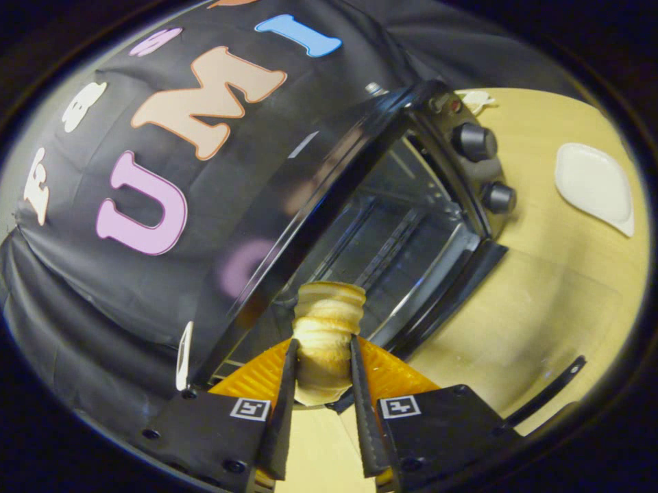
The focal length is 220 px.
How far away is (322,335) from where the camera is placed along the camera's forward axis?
11.7 cm

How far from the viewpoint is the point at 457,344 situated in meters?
0.171

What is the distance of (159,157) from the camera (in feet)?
1.301

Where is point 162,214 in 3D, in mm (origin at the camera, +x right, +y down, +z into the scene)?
(-435, -101, 464)

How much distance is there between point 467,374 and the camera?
0.144 meters

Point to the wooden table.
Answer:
(568, 273)

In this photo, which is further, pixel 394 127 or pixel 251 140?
pixel 251 140

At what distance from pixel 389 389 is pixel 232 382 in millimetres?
68

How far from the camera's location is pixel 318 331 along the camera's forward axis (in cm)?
11.9

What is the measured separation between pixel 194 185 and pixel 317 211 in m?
0.513

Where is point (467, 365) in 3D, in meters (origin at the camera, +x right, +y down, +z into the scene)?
(0.129, 0.125, 0.149)

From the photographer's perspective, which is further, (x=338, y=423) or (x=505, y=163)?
(x=505, y=163)

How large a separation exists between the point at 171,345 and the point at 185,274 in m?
0.371

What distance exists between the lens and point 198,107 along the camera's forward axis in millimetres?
377

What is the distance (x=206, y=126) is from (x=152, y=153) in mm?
162

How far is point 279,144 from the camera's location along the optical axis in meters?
0.503

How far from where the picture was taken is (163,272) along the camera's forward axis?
1.712 ft

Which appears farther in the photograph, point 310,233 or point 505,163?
point 505,163

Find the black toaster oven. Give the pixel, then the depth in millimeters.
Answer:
(362, 206), 353 millimeters
